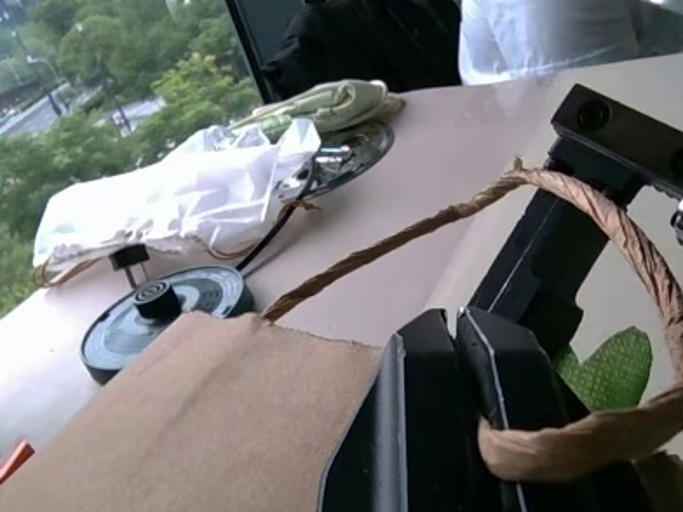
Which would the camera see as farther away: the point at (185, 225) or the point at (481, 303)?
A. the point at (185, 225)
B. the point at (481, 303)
A
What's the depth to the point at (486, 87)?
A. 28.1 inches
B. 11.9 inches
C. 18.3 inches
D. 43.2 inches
A
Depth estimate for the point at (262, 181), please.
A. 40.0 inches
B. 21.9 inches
B
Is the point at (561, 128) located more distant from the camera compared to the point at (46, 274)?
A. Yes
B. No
B
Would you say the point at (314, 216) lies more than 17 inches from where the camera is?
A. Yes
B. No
A
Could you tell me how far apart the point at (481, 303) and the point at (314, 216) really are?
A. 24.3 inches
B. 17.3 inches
B
